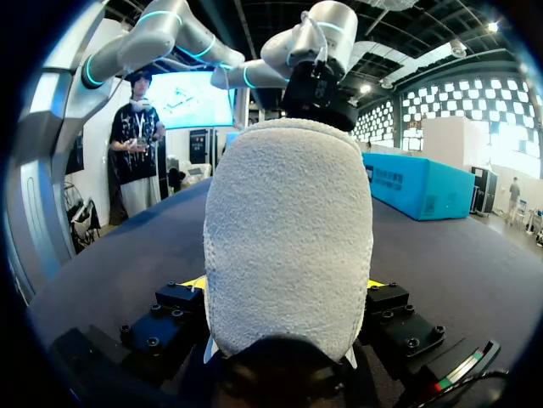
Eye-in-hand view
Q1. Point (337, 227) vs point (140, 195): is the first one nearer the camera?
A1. Yes

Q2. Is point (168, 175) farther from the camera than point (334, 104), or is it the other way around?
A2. Point (168, 175)

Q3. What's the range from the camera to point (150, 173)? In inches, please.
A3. 41.2 inches

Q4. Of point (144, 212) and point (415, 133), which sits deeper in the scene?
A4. Point (415, 133)

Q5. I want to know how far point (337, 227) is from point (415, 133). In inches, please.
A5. 261.6 inches

